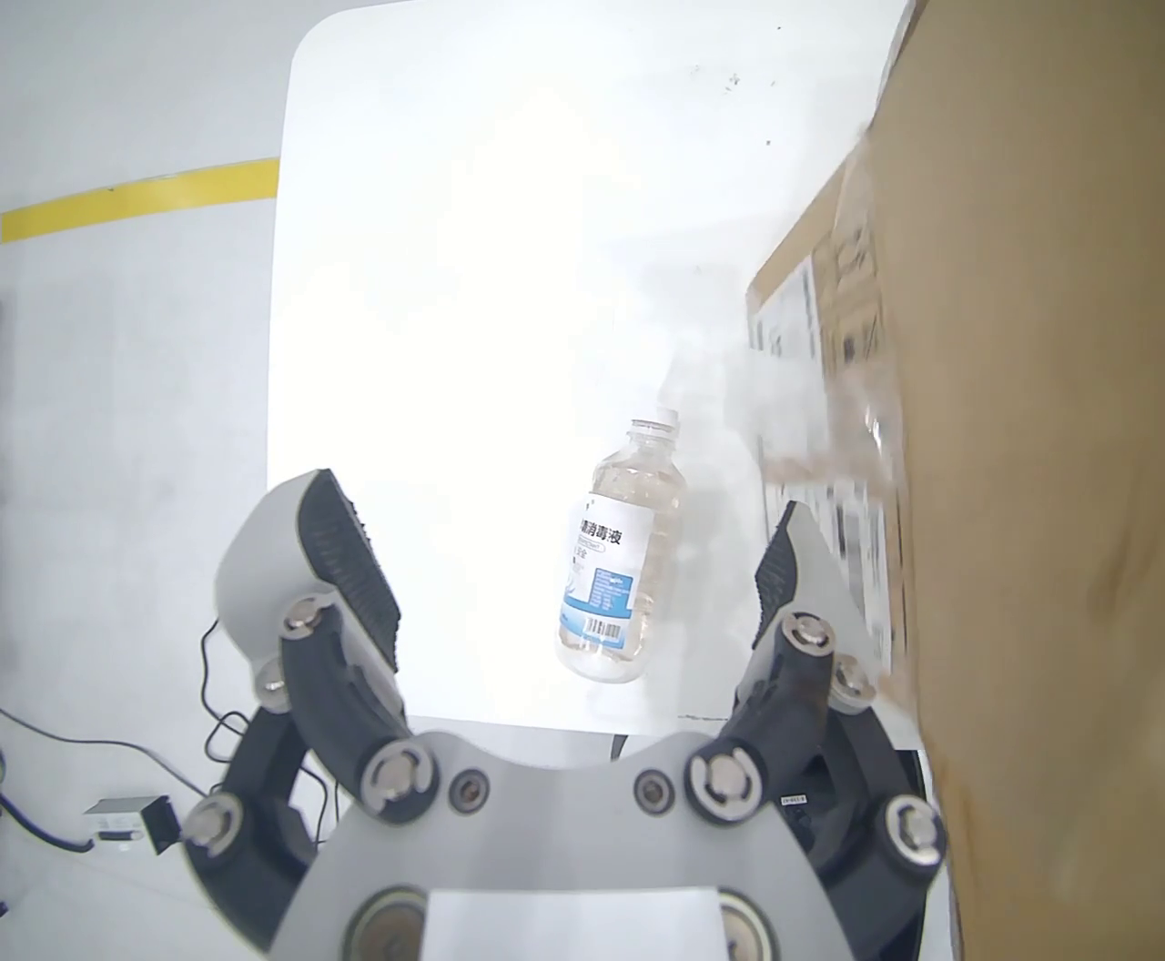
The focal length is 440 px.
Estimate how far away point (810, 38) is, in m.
0.311
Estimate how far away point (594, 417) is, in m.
0.335
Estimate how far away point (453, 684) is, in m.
0.347
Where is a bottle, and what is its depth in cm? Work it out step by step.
Pixel: (629, 529)
Opposite edges: (593, 679), (659, 408)
Size in pixels = sqrt((659 - 593)^2 + (679 - 408)^2) = 279 px
Physical size ≈ 17.9 cm
Distance from the camera = focal length * physical size / size in pixels = 440 * 17.9 / 279 = 28.2 cm
